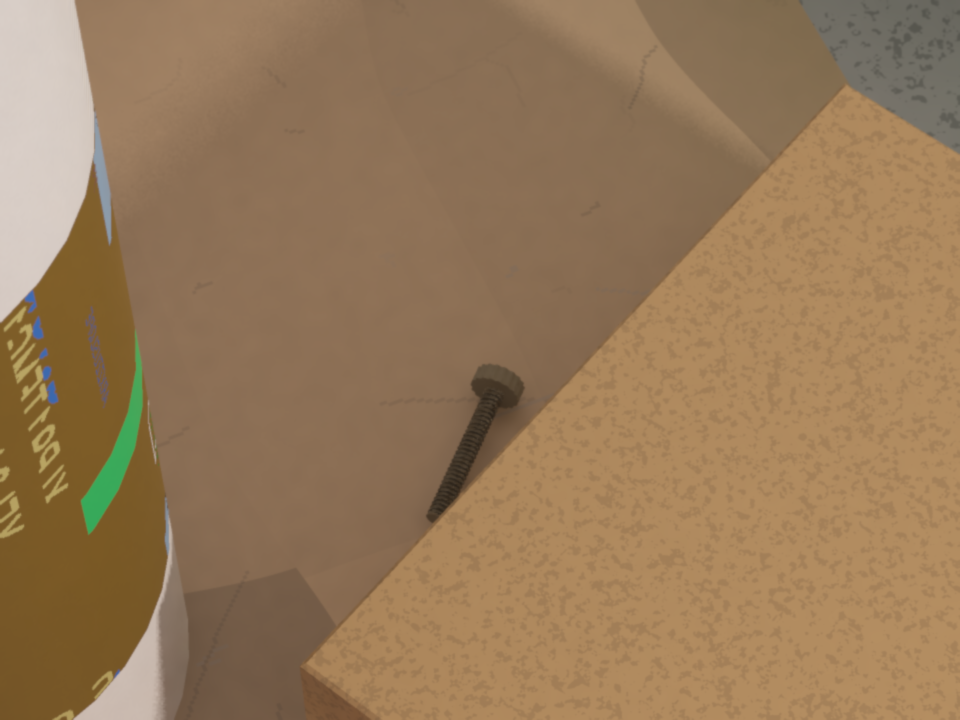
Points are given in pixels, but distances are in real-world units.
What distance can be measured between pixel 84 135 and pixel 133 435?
0.073m

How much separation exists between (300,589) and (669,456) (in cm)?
8.3

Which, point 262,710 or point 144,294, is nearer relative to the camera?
point 262,710

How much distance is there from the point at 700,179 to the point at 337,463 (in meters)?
0.094

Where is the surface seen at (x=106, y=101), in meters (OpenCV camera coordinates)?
(-0.074, -0.051, 0.654)

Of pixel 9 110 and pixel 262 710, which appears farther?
pixel 262 710

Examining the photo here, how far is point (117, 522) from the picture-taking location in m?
0.512

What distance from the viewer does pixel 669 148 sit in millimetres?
646

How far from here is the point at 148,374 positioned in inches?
24.40

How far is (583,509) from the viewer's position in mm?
545

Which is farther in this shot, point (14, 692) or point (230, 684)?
point (230, 684)

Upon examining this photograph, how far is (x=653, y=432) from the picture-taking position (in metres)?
0.552

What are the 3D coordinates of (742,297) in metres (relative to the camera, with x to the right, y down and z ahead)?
(0.045, -0.011, 0.566)

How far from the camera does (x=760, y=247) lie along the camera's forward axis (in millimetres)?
572

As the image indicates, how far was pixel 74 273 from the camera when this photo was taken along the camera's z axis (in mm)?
456

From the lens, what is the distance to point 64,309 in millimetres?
458

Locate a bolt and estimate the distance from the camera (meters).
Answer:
(492,396), 0.609 meters

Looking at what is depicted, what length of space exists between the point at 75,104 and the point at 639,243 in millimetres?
212
